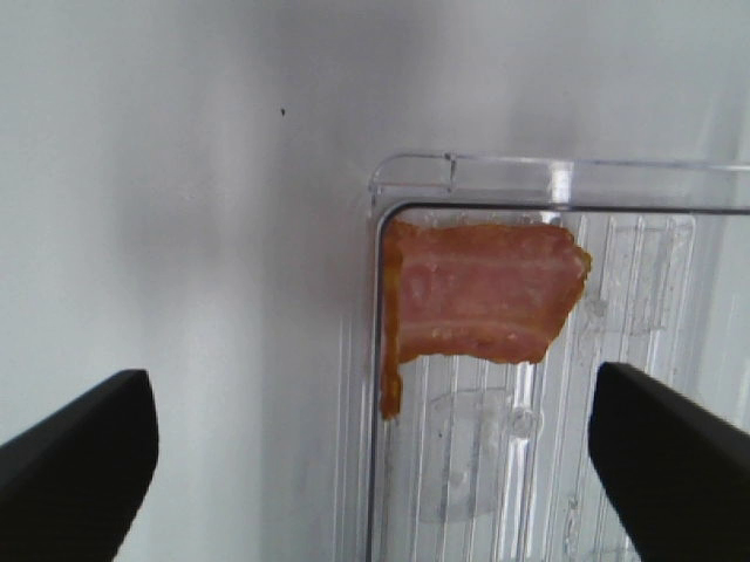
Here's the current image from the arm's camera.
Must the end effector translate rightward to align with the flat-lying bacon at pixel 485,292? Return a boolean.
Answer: true
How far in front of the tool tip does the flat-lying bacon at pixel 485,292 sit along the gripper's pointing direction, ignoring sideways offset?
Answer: around 79 mm
